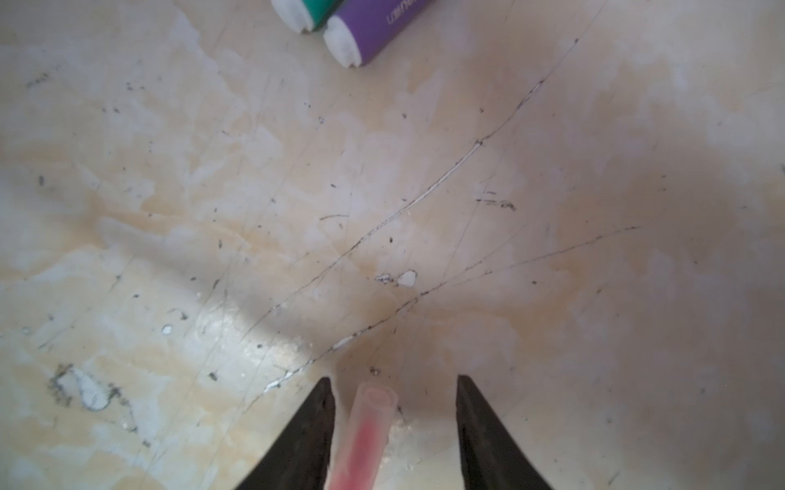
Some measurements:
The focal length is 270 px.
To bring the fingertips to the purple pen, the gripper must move 0.011 m to the left, 0.108 m up and 0.050 m forward.
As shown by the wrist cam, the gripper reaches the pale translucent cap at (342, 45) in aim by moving up.
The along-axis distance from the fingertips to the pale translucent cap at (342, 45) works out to 0.048 m.
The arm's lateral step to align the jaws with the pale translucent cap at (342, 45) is 0.019 m to the left.
